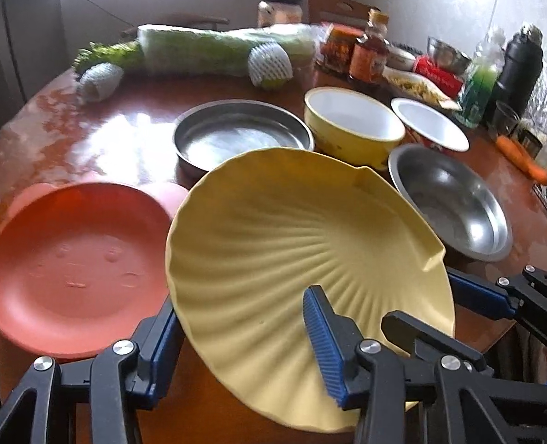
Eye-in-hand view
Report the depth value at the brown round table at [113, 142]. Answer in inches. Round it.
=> 10 in
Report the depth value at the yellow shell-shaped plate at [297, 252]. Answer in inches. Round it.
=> 6 in
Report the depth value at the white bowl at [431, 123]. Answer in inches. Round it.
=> 13 in
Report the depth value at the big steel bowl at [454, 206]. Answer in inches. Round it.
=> 10 in
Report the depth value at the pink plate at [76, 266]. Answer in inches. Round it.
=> 6 in
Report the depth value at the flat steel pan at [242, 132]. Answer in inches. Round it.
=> 12 in
